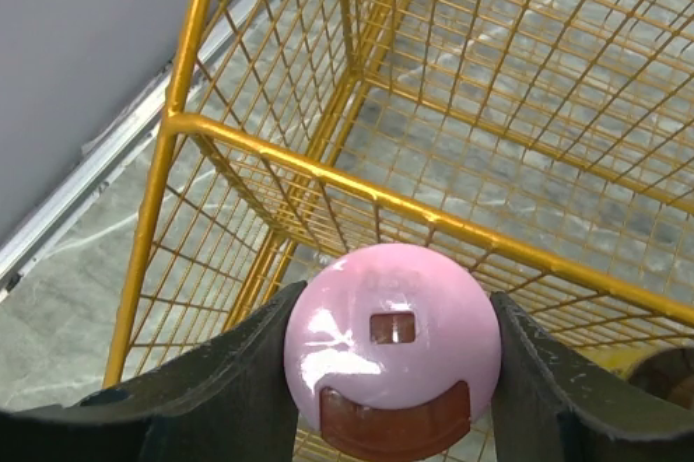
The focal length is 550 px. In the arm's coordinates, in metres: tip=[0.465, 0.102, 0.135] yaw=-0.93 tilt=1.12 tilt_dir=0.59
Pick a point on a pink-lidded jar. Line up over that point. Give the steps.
Pink-lidded jar: pixel (392, 336)
Going straight down, the gripper lands at: (401, 301)
Offset right in the image: about -0.003 m
Offset up in the image: about -0.011 m
Image right, in the arm's axes = (cos(yaw), sin(yaw)) = (cos(-0.93), sin(-0.93)) = (0.598, -0.802)
Image up, in the arm's axes = (-sin(yaw), cos(yaw)) = (0.802, 0.598)
Move = offset right * image right + offset up * image up = -0.003 * (0.598, -0.802) + (-0.011) * (0.802, 0.598) = (-0.011, -0.004) m
Goal = tip + move = (0.465, 0.102) + (-0.011, -0.004) = (0.454, 0.098) m
Distance to move = sqrt((-0.011)^2 + (-0.004)^2) = 0.012 m
Lined up before the move (within 0.02 m)? 0.012 < 0.02, so yes
